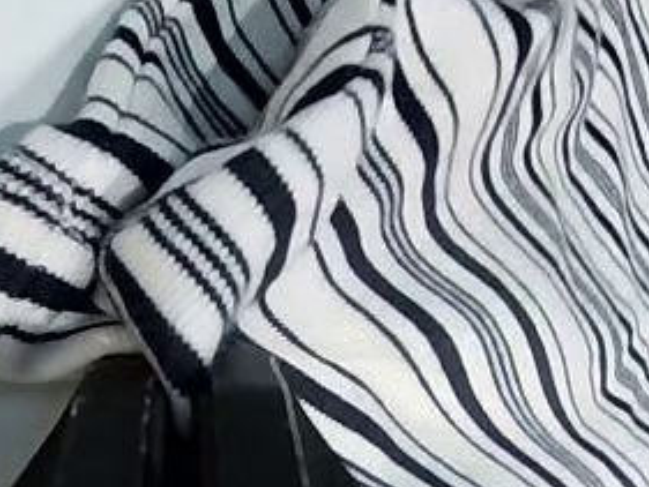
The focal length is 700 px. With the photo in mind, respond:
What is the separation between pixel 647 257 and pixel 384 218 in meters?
0.141

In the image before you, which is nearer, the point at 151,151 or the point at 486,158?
the point at 151,151

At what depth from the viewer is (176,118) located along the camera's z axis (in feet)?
0.335

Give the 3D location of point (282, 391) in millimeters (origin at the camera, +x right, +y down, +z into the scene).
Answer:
(-4, 16, 74)

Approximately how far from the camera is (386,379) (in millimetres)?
131

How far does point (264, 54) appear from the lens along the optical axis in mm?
117

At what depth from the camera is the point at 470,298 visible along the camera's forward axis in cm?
14.9

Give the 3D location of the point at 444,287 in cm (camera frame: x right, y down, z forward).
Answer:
(2.3, 0.9, 14.2)

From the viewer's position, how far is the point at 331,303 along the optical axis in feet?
0.394

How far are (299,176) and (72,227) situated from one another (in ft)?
0.098

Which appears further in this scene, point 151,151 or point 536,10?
point 536,10

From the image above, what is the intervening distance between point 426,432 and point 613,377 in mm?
88

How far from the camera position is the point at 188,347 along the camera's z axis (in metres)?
0.078

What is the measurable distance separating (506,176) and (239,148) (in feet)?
0.282

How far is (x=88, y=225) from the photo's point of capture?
8.3cm

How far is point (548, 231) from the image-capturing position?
180 millimetres

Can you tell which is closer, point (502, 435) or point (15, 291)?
point (15, 291)

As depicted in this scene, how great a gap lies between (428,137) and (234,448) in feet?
0.272

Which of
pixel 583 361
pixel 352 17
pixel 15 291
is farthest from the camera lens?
pixel 583 361

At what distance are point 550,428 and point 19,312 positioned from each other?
0.134 meters

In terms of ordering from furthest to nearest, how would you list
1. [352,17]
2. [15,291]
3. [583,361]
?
[583,361] → [352,17] → [15,291]

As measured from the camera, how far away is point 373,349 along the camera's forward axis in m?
0.128

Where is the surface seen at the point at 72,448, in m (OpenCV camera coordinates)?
(-0.024, 0.020, 0.063)
